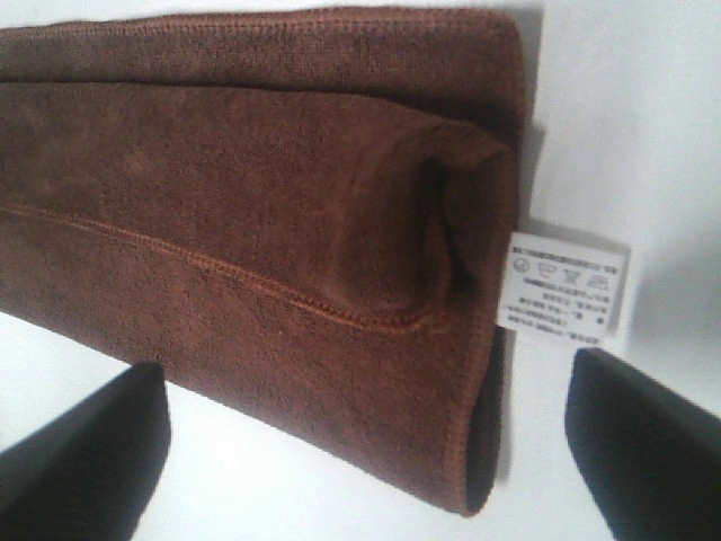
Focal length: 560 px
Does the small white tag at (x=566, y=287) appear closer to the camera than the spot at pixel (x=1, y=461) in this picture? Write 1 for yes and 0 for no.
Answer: 0
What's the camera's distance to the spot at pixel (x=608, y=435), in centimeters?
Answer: The spot at pixel (x=608, y=435) is at a depth of 10.3 centimeters.
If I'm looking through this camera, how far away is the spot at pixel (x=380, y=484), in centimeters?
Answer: Relative to the camera, the spot at pixel (x=380, y=484) sits at a depth of 20.9 centimeters.
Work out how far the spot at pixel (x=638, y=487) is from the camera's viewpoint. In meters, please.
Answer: The camera sees the spot at pixel (x=638, y=487) at a depth of 0.095 meters.
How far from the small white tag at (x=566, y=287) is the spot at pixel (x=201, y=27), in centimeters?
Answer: Straight-line distance, the spot at pixel (x=201, y=27) to the small white tag at (x=566, y=287): 13.6 centimeters.
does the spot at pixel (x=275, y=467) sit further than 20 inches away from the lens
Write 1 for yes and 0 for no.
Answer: 0
